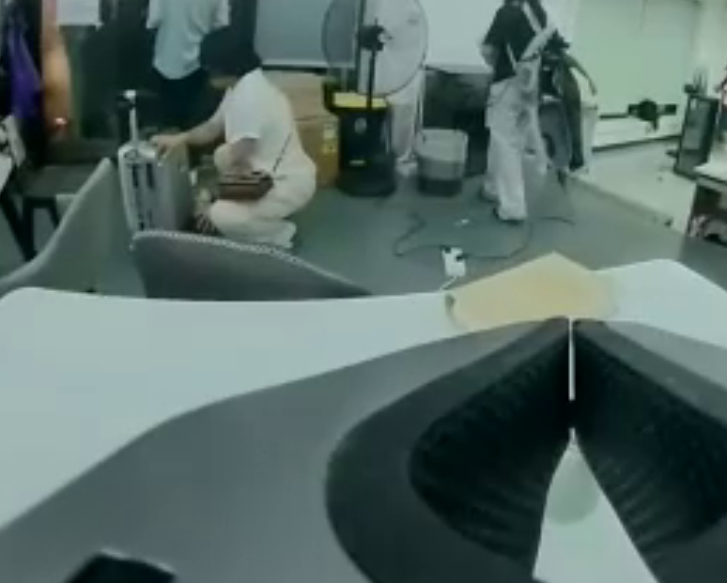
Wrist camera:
More than 0.066m between the camera and the surface at 576,359? Answer in JSON.
Answer: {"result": true}
Give the depth of the surface at 353,32 relative to the camera. Measure in m. Answer in JSON.
Answer: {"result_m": 3.06}
Identify the one closer to the camera: the surface at 314,299 or the surface at 325,240. Answer in JSON.
Answer: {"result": "surface at 314,299"}
More than 3m between the camera and the surface at 257,83? Answer in JSON.
Answer: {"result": false}
I'd like to know how much farther the surface at 435,49 is than the surface at 508,421 from where the camera is. Measure in m. Answer in JSON.
Answer: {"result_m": 3.24}
